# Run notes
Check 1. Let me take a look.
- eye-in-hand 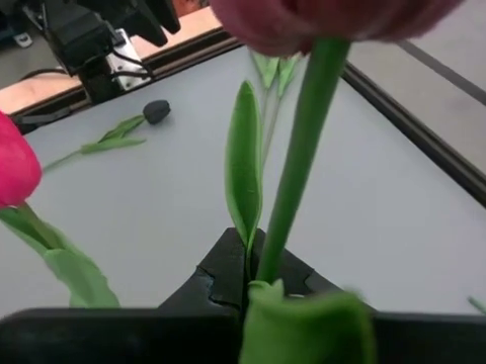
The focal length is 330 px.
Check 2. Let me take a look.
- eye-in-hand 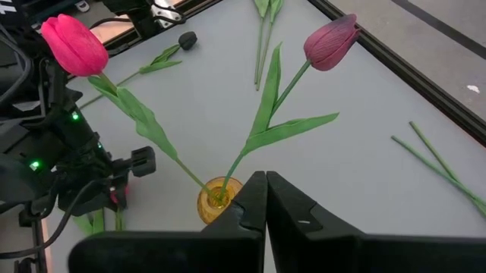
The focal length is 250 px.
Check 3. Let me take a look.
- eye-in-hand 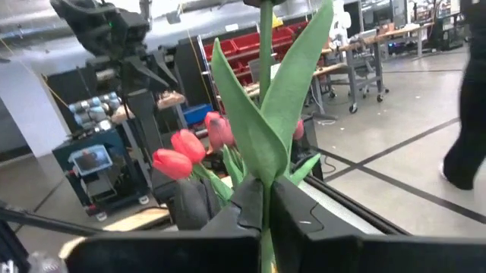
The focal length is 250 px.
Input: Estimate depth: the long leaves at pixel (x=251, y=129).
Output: 94mm
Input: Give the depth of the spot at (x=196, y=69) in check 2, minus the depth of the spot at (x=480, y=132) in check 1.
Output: -975mm
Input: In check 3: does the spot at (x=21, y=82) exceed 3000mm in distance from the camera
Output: Yes
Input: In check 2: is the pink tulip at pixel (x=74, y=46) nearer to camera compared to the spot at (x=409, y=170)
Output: Yes
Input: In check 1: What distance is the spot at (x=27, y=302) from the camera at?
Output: 384mm
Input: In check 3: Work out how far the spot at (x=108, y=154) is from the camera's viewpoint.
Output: 2414mm
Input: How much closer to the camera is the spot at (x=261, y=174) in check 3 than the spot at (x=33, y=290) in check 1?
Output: 296mm
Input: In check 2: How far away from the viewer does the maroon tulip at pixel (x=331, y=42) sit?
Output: 190mm
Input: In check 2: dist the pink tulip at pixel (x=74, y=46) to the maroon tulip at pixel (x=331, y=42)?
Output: 200mm
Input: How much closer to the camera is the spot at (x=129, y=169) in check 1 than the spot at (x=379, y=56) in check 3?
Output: 3313mm
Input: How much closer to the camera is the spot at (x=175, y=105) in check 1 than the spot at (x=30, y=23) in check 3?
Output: 3063mm
